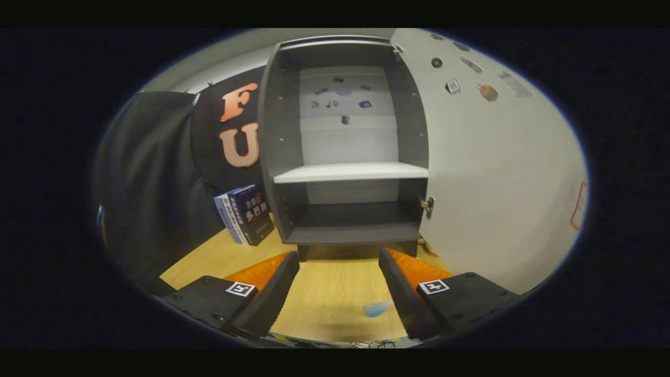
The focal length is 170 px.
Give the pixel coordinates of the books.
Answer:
(246, 214)

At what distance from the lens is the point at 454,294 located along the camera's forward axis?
0.054 m

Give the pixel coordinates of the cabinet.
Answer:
(345, 141)

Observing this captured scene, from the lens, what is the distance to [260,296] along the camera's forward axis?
0.068 metres

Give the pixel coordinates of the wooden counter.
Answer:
[335, 299]

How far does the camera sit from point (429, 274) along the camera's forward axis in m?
0.087

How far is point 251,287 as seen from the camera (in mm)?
70

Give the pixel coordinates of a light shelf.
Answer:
(351, 171)
